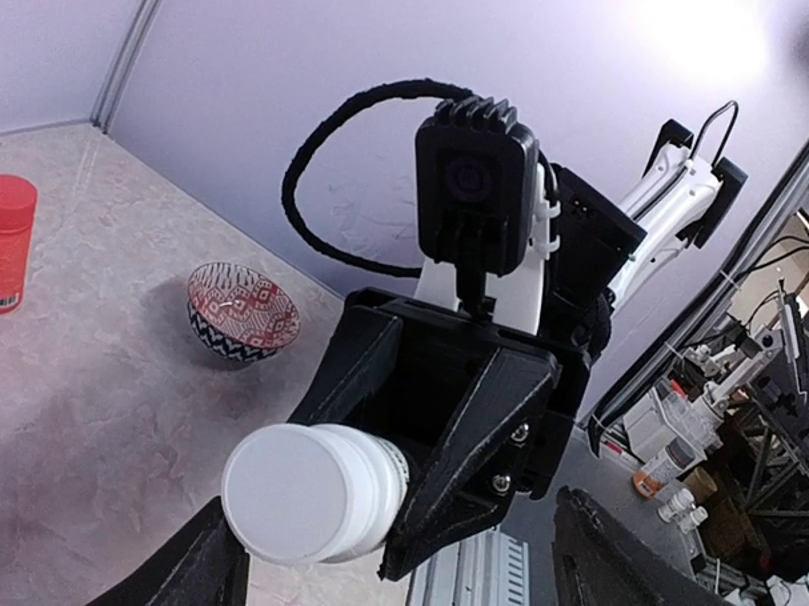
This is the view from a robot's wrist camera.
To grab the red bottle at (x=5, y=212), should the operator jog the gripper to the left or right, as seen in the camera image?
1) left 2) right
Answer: 1)
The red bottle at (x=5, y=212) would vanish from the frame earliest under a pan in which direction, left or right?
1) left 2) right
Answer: 2)
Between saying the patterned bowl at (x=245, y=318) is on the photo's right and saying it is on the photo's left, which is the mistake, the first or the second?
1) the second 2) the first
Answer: 2)
